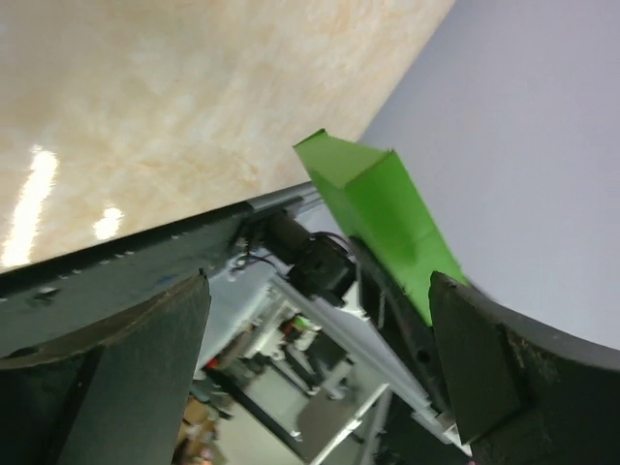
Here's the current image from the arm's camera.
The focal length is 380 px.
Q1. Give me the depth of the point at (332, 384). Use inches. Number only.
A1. 43.5

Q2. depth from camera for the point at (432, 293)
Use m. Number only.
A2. 0.143

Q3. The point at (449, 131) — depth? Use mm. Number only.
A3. 722

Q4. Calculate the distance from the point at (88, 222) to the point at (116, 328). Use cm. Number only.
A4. 17.3

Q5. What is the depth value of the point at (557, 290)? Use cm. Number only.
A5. 71.0

